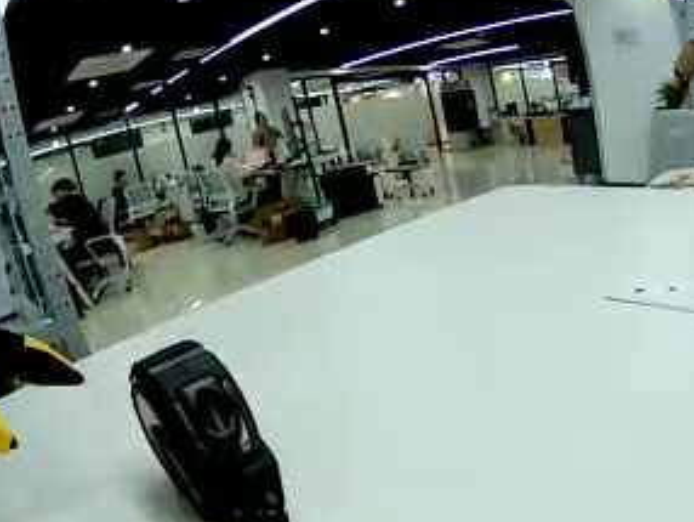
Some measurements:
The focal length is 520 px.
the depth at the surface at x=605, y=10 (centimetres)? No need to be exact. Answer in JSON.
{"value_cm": 440}
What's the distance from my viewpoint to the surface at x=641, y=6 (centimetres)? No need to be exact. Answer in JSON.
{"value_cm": 413}
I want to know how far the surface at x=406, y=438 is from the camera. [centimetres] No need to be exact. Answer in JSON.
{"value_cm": 29}
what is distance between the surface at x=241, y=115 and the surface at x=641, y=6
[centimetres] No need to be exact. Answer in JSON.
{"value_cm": 459}
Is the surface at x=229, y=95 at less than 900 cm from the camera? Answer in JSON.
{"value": true}
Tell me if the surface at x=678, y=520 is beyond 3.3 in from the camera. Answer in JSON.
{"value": true}
